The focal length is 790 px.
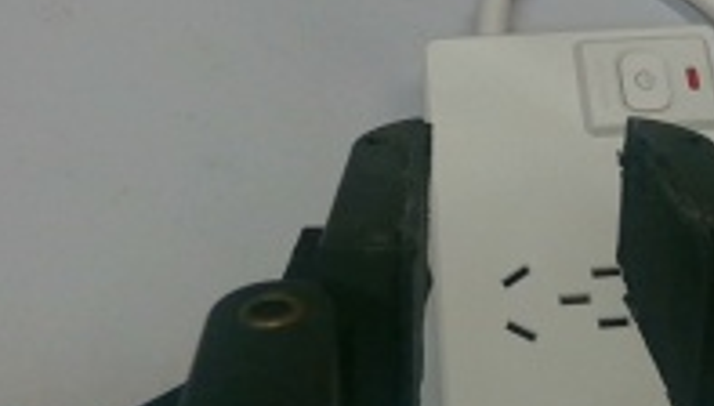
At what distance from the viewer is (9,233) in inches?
9.37

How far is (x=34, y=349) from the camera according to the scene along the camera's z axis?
0.228 meters

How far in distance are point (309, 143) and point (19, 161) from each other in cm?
8.5

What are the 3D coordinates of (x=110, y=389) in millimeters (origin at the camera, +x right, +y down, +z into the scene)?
(-64, 49, 223)

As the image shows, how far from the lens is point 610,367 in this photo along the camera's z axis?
187 mm

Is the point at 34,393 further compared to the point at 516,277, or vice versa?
the point at 34,393

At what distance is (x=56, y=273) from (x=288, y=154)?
0.236 feet

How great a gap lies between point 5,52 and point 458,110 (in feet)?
0.476

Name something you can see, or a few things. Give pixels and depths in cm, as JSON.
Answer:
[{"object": "white plastic power strip", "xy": [596, 302], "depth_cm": 19.2}]

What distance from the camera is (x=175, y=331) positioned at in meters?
0.226

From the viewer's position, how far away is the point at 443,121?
0.210 m

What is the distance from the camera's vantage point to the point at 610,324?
19.1cm

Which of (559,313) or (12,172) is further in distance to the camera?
(12,172)

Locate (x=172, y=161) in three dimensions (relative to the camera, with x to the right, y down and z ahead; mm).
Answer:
(-53, -13, 240)

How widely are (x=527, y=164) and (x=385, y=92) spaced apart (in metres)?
0.057

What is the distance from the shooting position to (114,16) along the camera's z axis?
0.842 feet

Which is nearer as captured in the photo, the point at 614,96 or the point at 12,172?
the point at 614,96

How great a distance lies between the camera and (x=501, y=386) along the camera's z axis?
18.9 centimetres
